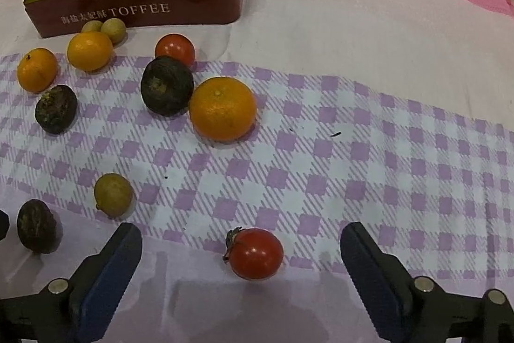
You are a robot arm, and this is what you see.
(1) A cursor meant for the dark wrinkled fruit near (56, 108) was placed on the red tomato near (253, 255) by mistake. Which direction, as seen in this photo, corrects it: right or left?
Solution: left
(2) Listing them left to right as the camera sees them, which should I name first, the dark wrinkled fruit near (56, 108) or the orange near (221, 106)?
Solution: the dark wrinkled fruit
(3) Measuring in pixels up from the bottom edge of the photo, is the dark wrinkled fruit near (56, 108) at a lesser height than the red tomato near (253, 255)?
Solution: no
